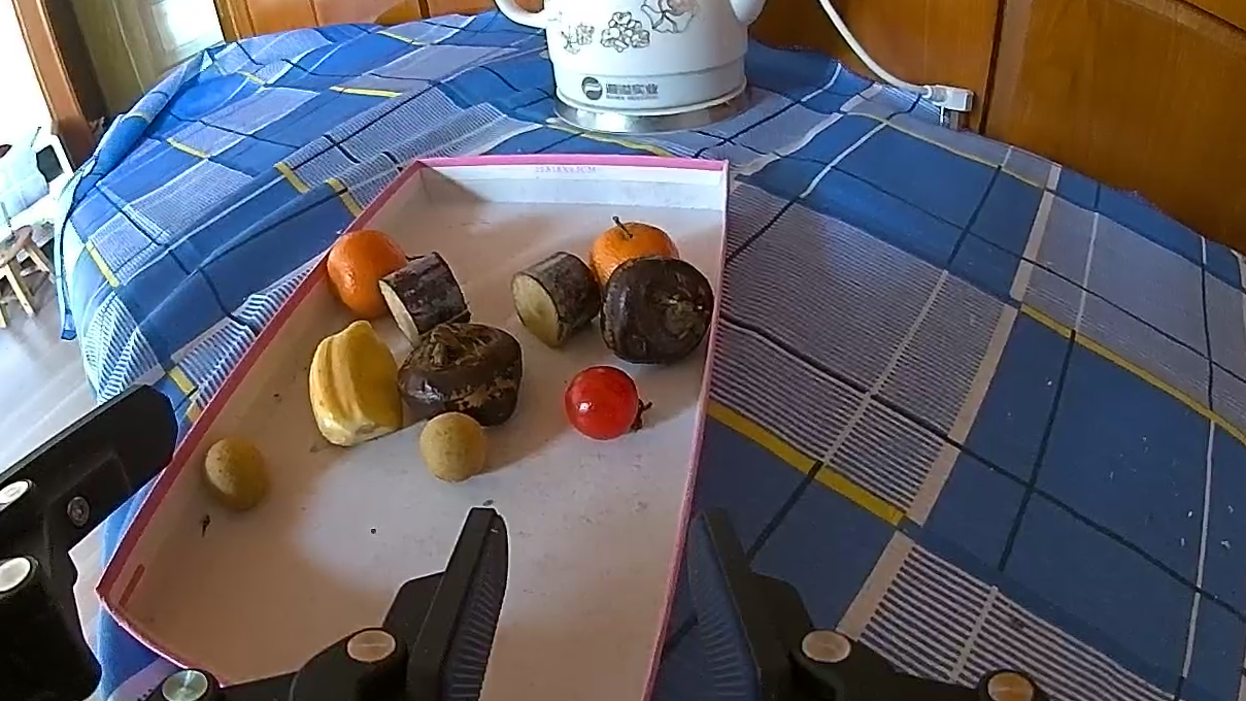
the yellow fruit @ x=355, y=373-the white flowered electric kettle closer to camera = yellow fruit
true width of the small tan round fruit @ x=452, y=443 (mm) = 23
Distance (the yellow fruit @ x=355, y=373, the pink-rimmed tray @ x=240, y=597) (mm) = 97
